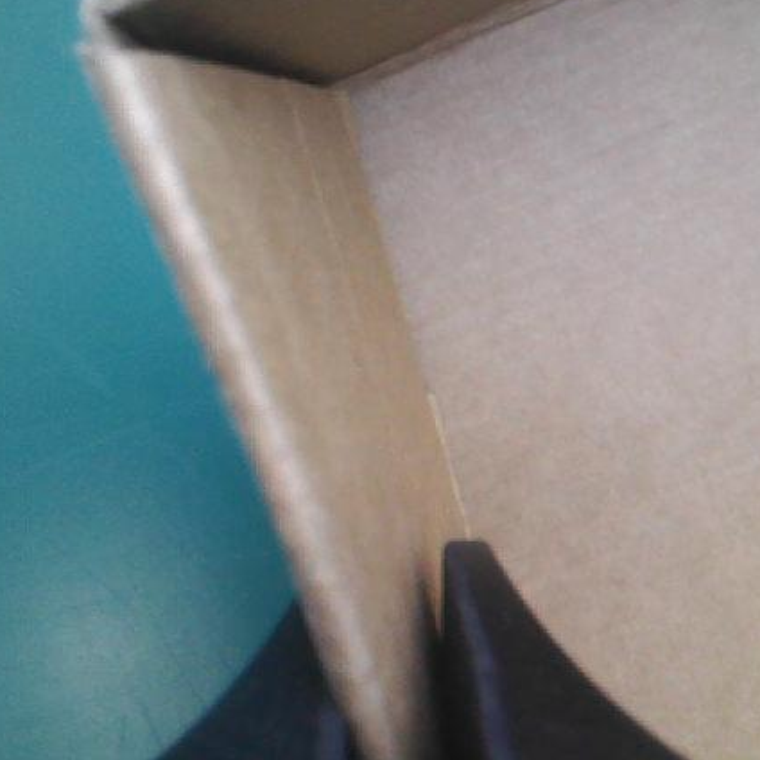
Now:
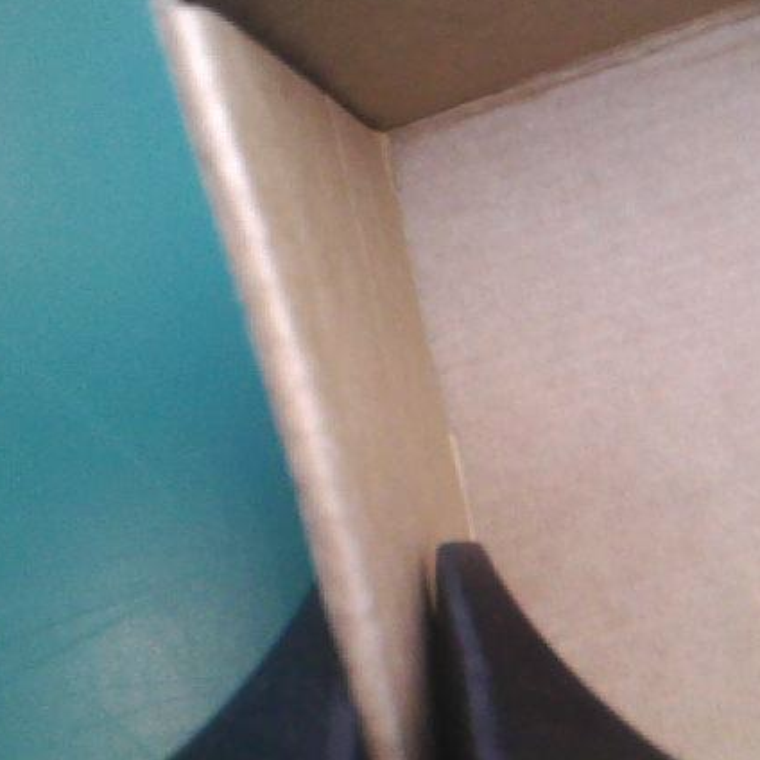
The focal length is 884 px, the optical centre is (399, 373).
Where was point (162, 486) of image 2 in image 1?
[64, 382]
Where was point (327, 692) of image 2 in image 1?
on the gripper
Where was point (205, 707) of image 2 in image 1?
[111, 549]
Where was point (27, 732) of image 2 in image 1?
out of view
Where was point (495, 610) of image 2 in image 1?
on the gripper
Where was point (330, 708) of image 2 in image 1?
on the gripper
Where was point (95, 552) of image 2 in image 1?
[14, 439]
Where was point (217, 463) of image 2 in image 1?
[107, 360]
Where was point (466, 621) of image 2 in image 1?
on the gripper
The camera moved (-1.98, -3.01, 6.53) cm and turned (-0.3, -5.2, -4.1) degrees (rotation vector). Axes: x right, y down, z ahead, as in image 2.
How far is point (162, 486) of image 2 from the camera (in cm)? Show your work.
Match in image 1: (64, 382)
Lens distortion: small
Without the rotation = (64, 382) rotated by (0.3, 5.2, 4.1) degrees = (153, 357)
Shift in y = 357 − 486 = -129 px
Pixels from centre = 357 − 373 = -16 px
Depth = (focal length × move down − pixels from centre × move ahead) / shift = (884 × (-3.01) − (-16) × 6.53) / (-129) = (-2660.84 − (-104.48)) / (-129) = -2556.36 / (-129) = 19.8 cm
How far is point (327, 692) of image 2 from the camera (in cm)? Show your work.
Match in image 1: it moves with the camera, so can't triangulate
Depth by eye ≈ 8.1 cm
